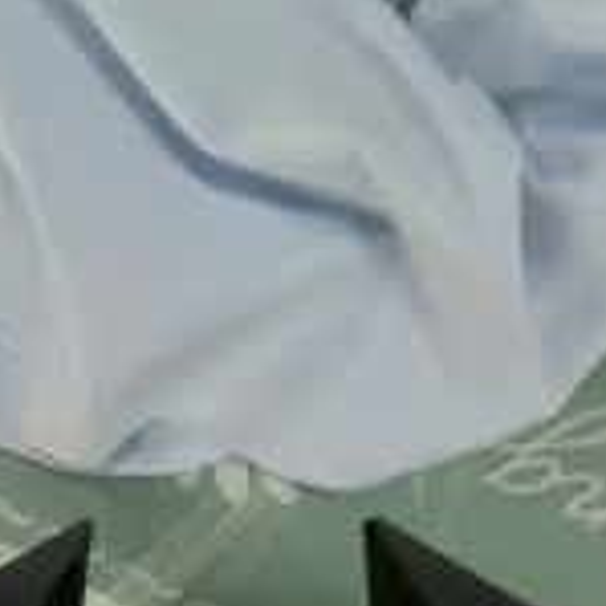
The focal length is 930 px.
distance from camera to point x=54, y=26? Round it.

11in

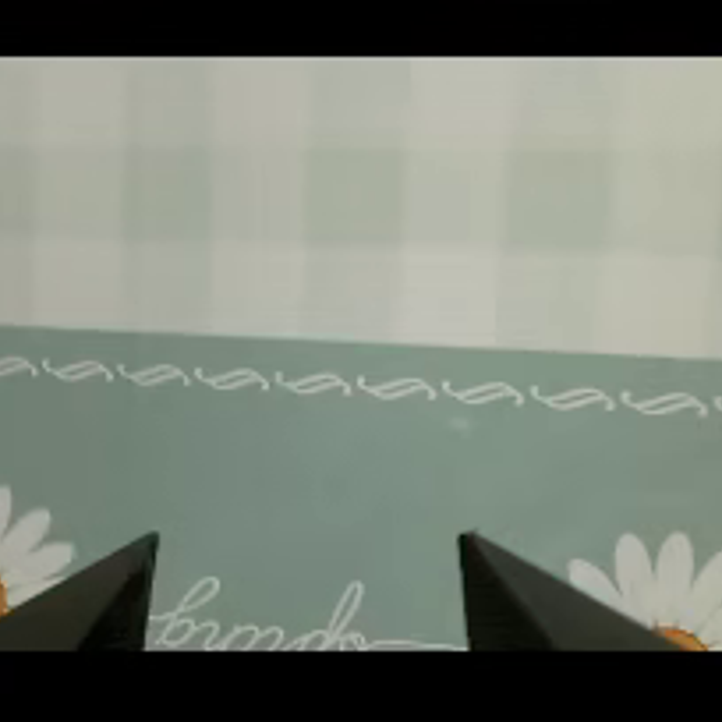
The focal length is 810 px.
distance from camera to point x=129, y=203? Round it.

13in

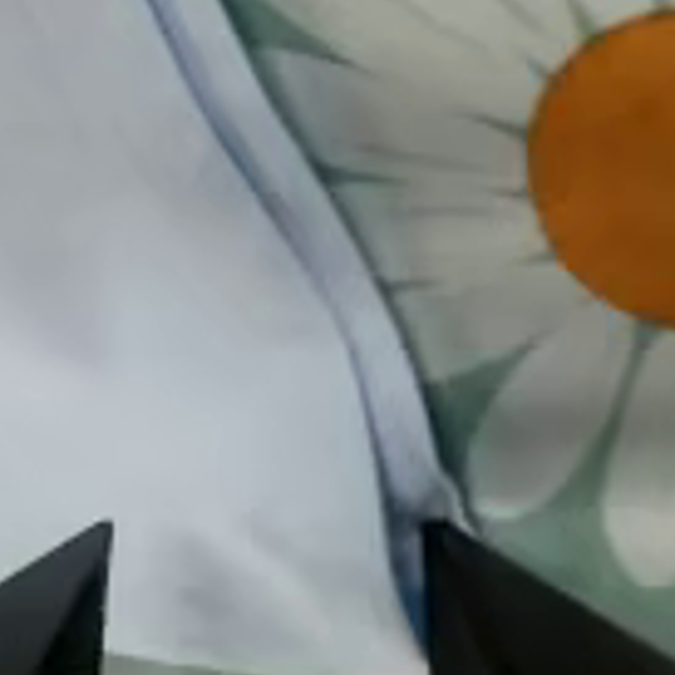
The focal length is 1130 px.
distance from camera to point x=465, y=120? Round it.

5in

